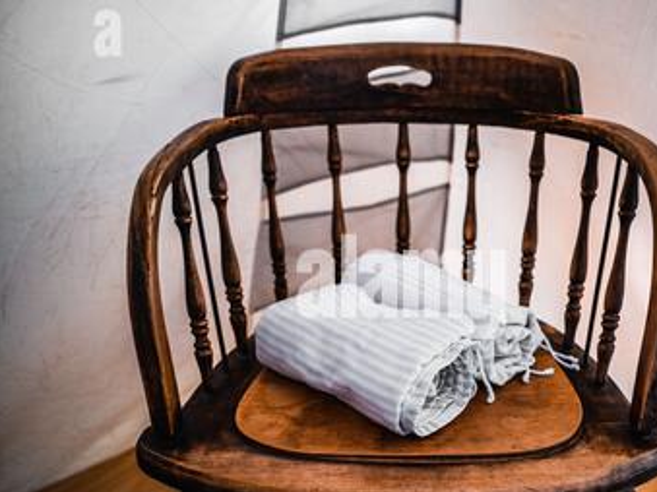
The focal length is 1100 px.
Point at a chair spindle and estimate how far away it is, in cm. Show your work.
Position in the image: (617, 277)
Endpoints: (601, 384), (632, 169)
Apparent size = sqrt((632 - 601)^2 + (384 - 169)^2) = 217 px
True size: about 21.3 cm
Distance = focal length * true size / apparent size = 1100 * 21.3 / 217 = 108.0 cm
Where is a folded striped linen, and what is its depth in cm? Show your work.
Position in the image: (458, 297)
Endpoints: (359, 258), (574, 369)
Apparent size = sqrt((574 - 359)^2 + (369 - 258)^2) = 242 px
True size: about 25.5 cm
Distance = focal length * true size / apparent size = 1100 * 25.5 / 242 = 115.9 cm
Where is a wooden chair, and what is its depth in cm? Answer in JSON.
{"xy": [396, 481], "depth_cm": 97.6}
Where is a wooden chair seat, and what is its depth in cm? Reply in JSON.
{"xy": [402, 483], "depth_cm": 97.4}
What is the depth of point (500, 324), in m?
1.139
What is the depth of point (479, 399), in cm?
110.5
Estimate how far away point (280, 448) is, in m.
1.020
